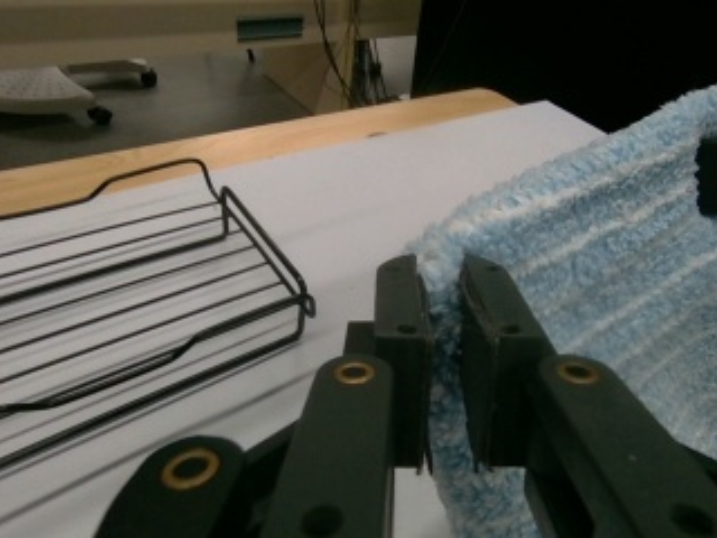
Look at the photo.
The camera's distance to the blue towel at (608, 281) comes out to 13.4 centimeters.
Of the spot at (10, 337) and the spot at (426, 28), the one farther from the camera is the spot at (426, 28).
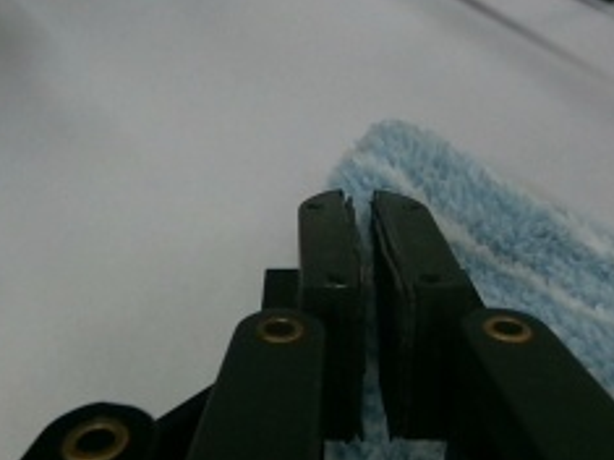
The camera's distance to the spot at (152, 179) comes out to 16.6 centimeters.
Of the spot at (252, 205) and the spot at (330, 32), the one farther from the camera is the spot at (330, 32).
